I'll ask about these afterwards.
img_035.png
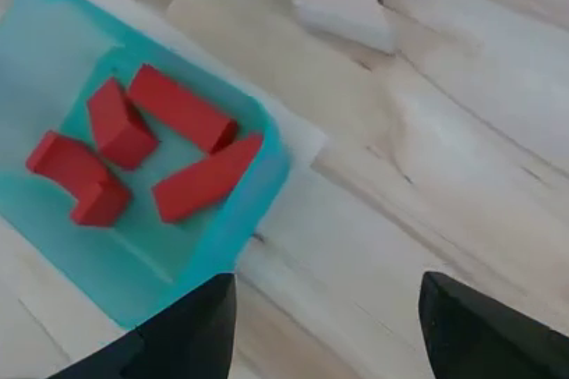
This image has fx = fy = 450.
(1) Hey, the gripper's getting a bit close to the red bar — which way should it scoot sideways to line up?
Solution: left
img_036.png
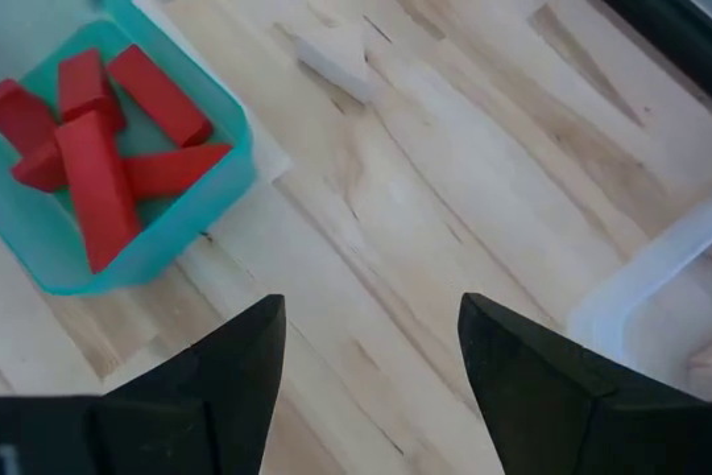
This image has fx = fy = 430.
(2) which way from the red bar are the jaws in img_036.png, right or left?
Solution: right
